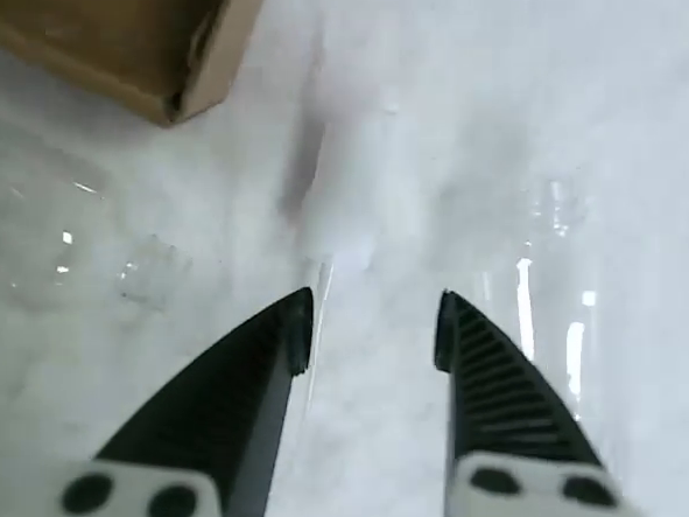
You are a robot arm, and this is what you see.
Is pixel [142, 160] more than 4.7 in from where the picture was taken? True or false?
true
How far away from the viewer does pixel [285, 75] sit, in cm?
That's 14.6 cm.
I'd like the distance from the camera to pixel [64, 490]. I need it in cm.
About 7.4 cm.
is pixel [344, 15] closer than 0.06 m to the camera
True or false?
false
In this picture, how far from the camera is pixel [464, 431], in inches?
Maybe 3.6 in.
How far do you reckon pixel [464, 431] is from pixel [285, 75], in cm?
I get 10.5 cm.
